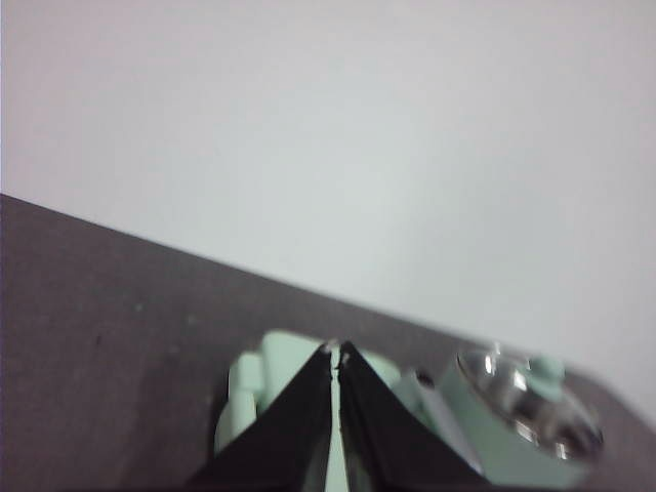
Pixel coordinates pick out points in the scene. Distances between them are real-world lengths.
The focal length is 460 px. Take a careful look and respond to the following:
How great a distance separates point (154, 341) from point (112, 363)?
2.40 inches

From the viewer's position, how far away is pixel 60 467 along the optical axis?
0.343 metres

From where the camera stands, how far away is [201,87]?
661 mm

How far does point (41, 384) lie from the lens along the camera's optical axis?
1.315ft

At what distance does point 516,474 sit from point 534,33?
655 millimetres

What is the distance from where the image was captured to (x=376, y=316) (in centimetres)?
84.4

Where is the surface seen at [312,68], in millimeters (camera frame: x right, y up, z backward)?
(-35, 263, -687)

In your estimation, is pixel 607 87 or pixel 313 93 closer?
pixel 313 93

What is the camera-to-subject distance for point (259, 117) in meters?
0.696

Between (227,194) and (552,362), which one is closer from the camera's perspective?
(552,362)

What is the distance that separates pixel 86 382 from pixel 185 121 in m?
0.393

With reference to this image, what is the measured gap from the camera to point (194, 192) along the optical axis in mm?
718

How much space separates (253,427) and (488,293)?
0.914 m

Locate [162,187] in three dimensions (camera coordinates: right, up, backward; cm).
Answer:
(-26.1, 9.0, -70.4)

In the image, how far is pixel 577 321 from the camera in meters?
1.023

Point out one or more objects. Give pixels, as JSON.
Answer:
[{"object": "lidded steamer", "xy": [523, 420]}]

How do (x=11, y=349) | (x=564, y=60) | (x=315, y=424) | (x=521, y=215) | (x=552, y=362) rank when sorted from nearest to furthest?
(x=315, y=424)
(x=11, y=349)
(x=552, y=362)
(x=564, y=60)
(x=521, y=215)

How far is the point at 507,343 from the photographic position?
1.001 meters
